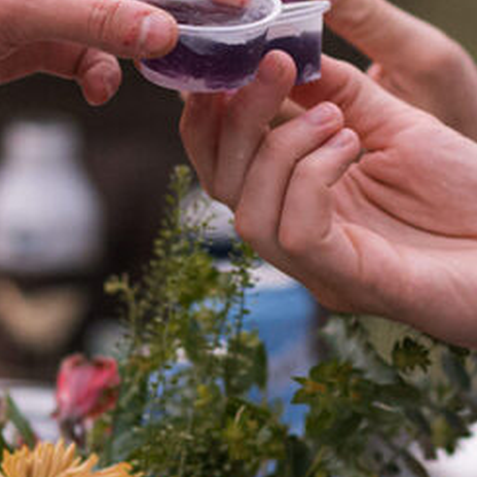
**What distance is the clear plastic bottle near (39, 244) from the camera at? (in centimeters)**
Close to 217.4 centimeters.

